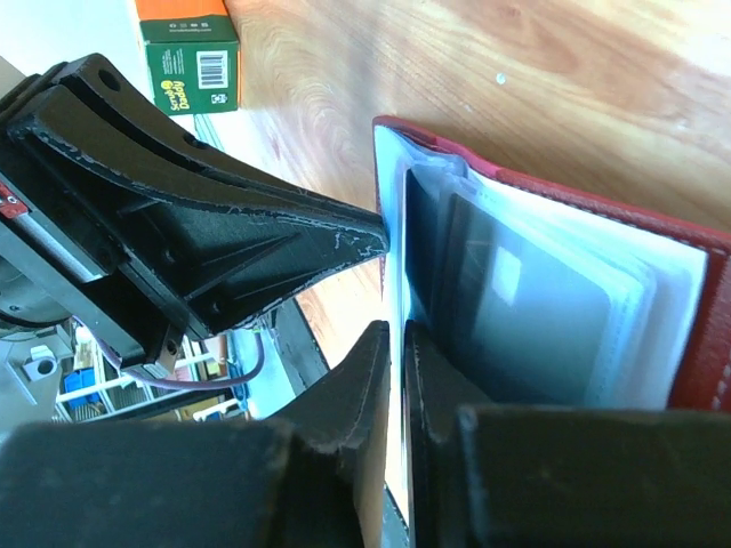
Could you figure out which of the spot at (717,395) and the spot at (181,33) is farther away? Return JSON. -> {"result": "spot at (181,33)"}
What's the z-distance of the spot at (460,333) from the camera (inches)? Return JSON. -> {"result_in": 6.0}
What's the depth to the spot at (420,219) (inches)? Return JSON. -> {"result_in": 6.3}
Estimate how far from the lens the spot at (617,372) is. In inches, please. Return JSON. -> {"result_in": 4.0}
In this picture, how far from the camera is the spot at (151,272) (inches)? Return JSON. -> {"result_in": 6.7}
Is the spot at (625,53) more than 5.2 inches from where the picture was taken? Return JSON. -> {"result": false}
